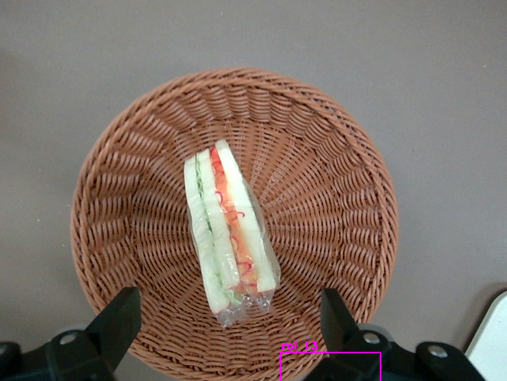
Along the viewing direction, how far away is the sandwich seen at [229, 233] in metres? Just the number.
0.222
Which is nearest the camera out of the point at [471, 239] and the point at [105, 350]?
point at [105, 350]
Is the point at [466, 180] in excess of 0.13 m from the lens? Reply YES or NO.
YES
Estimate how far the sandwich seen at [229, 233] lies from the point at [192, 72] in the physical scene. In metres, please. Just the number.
0.180
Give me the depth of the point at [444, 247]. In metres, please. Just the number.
0.337
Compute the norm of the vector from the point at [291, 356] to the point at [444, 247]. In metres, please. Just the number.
0.204
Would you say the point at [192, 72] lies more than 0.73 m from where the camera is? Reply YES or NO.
NO
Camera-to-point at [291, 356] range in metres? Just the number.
0.295
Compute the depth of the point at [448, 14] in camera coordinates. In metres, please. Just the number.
0.310
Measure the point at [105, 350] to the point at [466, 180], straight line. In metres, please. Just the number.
0.364
